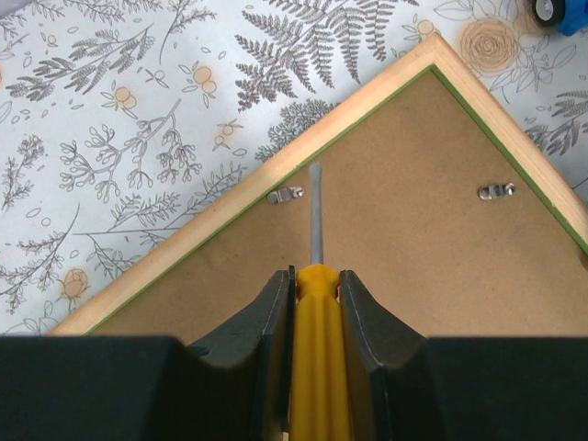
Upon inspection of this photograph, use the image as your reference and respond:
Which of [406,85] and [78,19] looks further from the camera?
[78,19]

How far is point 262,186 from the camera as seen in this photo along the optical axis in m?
0.247

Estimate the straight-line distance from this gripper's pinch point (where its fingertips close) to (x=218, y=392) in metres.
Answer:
0.098

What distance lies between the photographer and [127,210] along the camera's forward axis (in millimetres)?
277

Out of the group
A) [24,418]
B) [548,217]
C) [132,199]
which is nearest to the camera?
[24,418]

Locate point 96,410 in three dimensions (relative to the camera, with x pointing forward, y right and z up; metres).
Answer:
(0.032, -0.016, -0.015)

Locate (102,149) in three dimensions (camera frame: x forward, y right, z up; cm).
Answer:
(28.3, -13.2, 4.9)

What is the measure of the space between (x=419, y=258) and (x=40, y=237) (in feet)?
0.838

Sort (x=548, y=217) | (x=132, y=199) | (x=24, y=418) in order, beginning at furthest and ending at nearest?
(x=132, y=199) > (x=548, y=217) > (x=24, y=418)

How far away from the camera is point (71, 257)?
280 millimetres

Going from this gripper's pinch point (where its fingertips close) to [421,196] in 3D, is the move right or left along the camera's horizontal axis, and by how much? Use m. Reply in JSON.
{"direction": "right", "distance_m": 0.070}

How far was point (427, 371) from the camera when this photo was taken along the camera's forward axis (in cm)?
3.9

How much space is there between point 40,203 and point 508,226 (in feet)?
1.023

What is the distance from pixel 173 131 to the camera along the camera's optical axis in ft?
0.911

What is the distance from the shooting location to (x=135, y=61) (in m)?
0.285

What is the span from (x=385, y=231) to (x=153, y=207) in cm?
15.6

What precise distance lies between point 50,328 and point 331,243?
19.9 centimetres

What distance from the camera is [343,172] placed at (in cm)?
24.9

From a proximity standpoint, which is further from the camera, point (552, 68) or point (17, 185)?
point (17, 185)

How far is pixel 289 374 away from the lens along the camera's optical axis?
4.21 inches

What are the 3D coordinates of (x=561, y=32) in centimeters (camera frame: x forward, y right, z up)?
(23.9, 17.1, 12.0)

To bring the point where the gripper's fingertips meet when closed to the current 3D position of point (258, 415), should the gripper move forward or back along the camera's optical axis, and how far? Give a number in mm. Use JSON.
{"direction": "back", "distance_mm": 71}

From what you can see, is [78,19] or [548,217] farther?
[78,19]

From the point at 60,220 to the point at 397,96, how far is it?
243mm

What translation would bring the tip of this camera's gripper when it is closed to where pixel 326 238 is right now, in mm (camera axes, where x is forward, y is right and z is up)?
(98, 11, 9)

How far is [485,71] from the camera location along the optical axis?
253 mm

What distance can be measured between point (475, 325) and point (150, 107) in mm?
258
